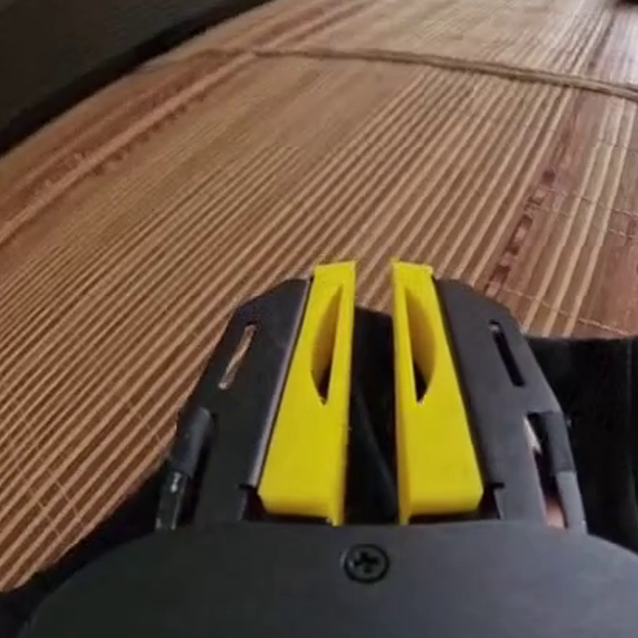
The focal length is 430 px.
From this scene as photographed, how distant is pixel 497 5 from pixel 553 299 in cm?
61.8

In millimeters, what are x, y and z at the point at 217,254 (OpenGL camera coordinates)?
(-86, 51, -361)

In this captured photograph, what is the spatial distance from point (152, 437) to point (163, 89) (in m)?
0.617

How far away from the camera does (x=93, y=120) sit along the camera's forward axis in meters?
0.707

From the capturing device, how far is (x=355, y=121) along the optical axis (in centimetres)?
42.7

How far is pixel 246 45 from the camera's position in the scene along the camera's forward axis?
2.235 ft

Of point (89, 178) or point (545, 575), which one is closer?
point (545, 575)

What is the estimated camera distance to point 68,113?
874 mm

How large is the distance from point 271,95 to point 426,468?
21.70 inches

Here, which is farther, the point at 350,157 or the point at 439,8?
the point at 439,8

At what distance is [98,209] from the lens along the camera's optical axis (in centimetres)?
46.0

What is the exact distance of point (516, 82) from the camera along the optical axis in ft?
1.296

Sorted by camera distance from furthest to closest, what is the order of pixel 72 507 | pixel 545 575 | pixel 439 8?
pixel 439 8
pixel 72 507
pixel 545 575

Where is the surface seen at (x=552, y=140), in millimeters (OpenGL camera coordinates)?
(208, 152, -328)

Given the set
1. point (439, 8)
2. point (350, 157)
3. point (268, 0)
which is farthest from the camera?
point (268, 0)

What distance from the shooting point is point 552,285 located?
25.7 centimetres

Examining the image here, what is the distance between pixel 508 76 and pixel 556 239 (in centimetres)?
25.5

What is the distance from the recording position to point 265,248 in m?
0.351

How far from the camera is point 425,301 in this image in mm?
97

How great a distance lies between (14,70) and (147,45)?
1.169ft

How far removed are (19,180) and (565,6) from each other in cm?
95.7

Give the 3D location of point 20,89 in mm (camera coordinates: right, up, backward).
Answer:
(-726, 486, -802)
